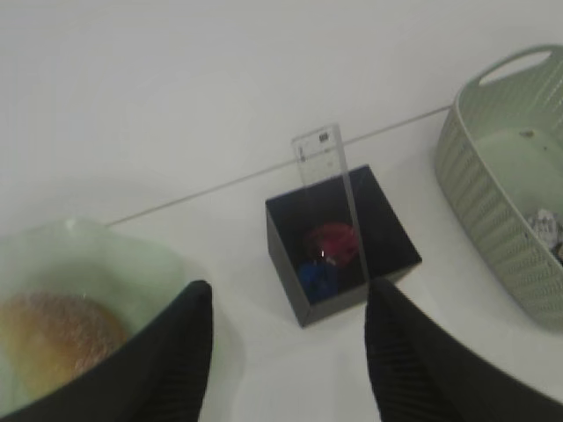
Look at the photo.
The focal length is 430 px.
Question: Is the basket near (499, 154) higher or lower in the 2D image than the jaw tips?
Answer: Higher.

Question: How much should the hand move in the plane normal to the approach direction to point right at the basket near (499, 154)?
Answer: Right: 19.6 centimetres, down: 3.5 centimetres.

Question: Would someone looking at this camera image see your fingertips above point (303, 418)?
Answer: Yes.

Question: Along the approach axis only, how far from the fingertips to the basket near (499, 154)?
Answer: Around 28.9 centimetres.

